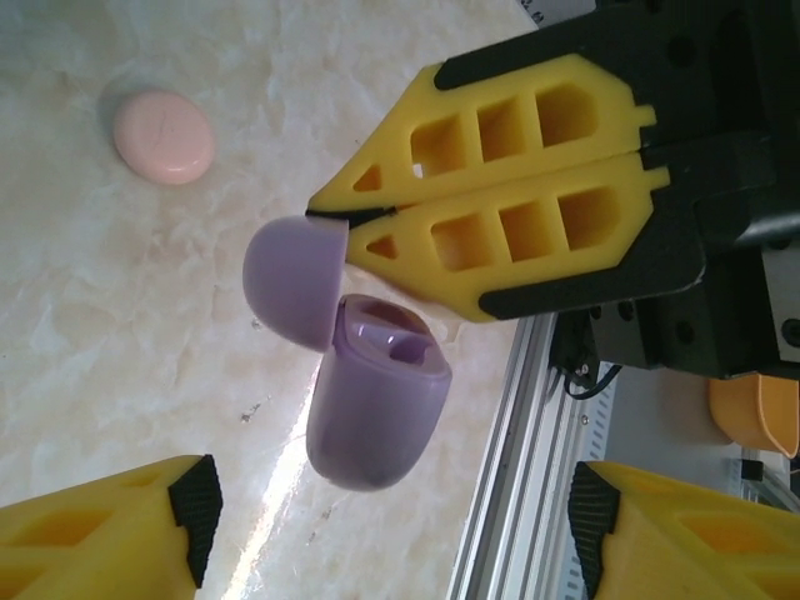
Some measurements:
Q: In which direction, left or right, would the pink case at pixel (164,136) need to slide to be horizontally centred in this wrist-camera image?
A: right
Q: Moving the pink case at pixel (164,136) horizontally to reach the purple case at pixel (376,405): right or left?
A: right
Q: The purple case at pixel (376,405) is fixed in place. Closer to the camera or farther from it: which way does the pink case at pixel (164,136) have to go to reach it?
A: closer
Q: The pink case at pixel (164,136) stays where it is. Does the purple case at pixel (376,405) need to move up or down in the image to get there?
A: up
